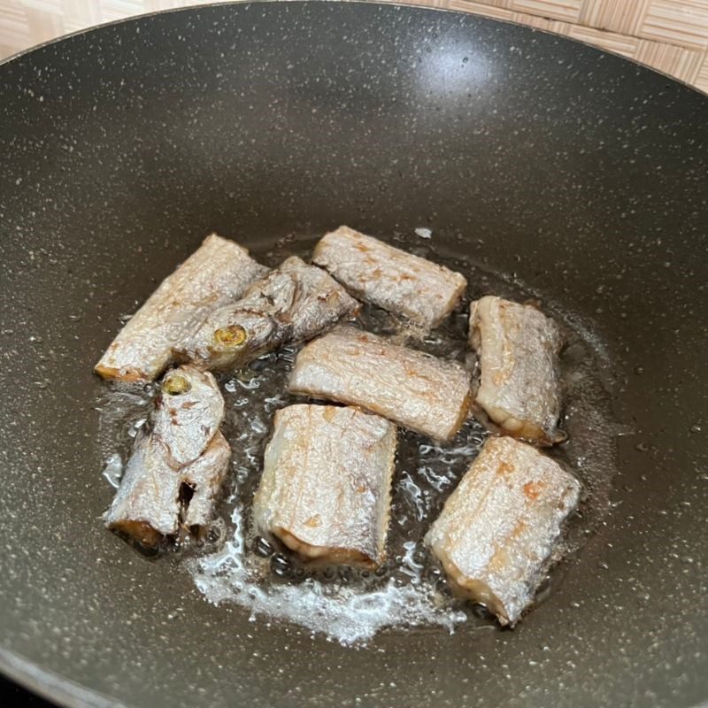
<question>If you measured straight from the fish fillet chunk at (504, 526) to pixel (215, 531) with a ruler, what would you get? In cm, please. Return JSON.</question>
<answer>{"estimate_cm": 9.9}</answer>
<question>Which is the far one, pixel (565, 213) or the fish fillet chunk at (504, 526)? Return JSON.</question>
<answer>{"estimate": "pixel (565, 213)"}</answer>
<question>how far away is pixel (565, 213) from pixel (241, 31)
In cm, please. Return JSON.</question>
<answer>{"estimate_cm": 15.4}</answer>
<question>Which is the more distant of pixel (215, 531) and pixel (241, 31)? Return JSON.</question>
<answer>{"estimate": "pixel (241, 31)"}</answer>
<question>How far is pixel (572, 234) from me, looking through this camera? In cm, please. Return JSON.</question>
<answer>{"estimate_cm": 45.2}</answer>
